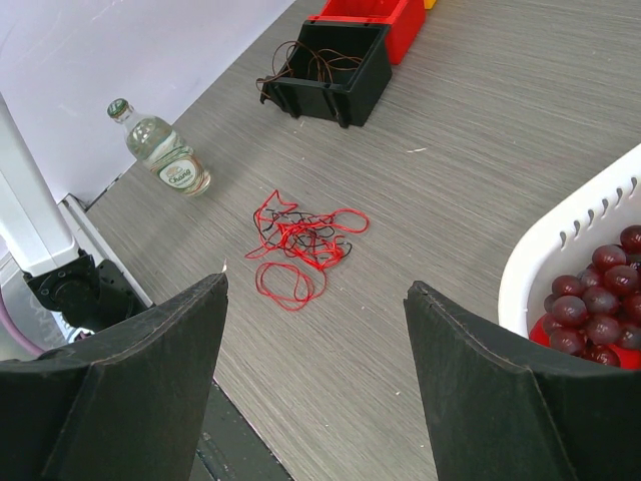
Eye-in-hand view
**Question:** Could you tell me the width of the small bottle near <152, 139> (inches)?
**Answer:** 2.4 inches

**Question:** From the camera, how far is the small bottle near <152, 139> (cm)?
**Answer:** 50.6 centimeters

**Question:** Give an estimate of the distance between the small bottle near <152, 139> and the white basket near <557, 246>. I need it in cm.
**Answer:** 47.0 centimeters

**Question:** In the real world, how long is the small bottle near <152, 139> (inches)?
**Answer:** 6.6 inches

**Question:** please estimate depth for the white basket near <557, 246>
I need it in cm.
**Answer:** 25.4 centimeters

